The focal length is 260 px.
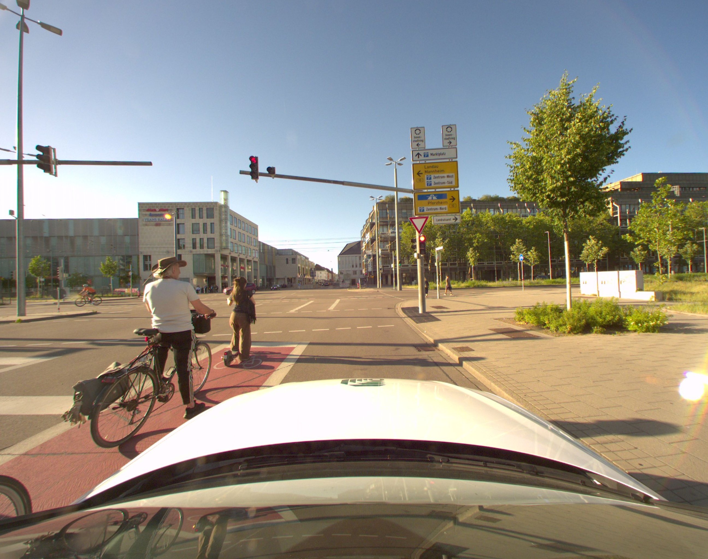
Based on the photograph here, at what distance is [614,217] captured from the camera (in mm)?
69579

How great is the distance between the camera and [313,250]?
36928 millimetres

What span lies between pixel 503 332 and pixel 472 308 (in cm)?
555

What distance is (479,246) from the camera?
54727mm

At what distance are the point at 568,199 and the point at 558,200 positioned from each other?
368 millimetres

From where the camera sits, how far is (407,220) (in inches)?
448

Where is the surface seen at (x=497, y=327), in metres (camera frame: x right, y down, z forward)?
(3.85, 1.34, 7.34)

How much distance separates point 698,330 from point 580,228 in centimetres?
6787

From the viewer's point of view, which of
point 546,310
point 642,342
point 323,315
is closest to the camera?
point 642,342

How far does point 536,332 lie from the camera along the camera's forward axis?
6.31 m

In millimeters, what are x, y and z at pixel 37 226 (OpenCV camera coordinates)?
(-71130, -11145, 58623)

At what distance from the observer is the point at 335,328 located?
8234 millimetres

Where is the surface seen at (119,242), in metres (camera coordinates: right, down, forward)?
(-54.28, -8.01, 60.14)

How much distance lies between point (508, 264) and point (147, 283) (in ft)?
233

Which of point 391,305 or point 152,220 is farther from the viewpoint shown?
point 152,220

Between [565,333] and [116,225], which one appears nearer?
[565,333]

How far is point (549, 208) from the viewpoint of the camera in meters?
7.47

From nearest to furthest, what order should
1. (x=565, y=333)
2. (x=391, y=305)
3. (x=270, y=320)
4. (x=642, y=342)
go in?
(x=642, y=342) < (x=565, y=333) < (x=270, y=320) < (x=391, y=305)

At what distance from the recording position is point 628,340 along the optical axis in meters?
5.17

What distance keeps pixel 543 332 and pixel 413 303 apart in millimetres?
8744

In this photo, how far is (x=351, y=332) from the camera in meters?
7.58

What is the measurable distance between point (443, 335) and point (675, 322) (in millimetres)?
5627

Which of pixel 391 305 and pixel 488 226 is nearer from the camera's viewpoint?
pixel 391 305
